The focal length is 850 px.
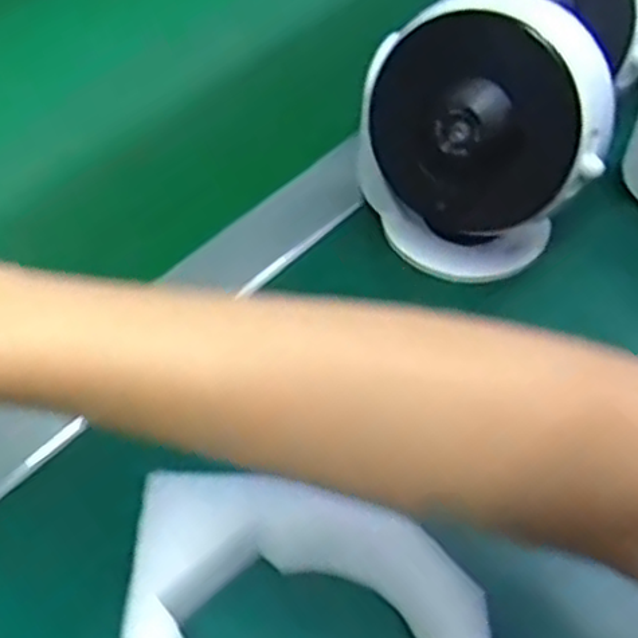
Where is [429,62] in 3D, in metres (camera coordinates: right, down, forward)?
(0.049, -0.113, 0.374)

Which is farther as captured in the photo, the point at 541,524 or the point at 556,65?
the point at 556,65

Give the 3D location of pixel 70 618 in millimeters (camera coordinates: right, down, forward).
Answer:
(-101, 121, 347)

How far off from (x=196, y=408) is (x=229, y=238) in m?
0.27

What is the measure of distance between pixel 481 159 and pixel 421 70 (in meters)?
0.05

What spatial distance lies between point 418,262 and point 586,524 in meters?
0.22

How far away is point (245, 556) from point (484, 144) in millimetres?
195

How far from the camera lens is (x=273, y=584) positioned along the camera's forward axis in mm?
323

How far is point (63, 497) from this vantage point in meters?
0.35

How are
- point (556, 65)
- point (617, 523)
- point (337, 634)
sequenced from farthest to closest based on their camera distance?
point (556, 65), point (337, 634), point (617, 523)

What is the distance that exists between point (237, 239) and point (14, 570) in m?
0.22

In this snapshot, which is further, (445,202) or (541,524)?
(445,202)

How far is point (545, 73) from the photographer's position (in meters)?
0.35

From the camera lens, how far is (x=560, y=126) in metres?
0.35

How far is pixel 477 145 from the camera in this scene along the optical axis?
0.36 m

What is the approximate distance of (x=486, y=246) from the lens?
41.9cm

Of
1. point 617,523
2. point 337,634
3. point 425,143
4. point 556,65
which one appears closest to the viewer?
point 617,523

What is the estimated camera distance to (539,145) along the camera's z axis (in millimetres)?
358

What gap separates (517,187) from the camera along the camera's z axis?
36.5 centimetres

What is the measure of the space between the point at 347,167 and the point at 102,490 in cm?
20.5

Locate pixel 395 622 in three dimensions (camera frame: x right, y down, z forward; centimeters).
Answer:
(2.8, 11.0, 31.3)

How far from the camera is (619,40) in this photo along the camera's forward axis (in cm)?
41.0

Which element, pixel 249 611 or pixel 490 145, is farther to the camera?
pixel 490 145
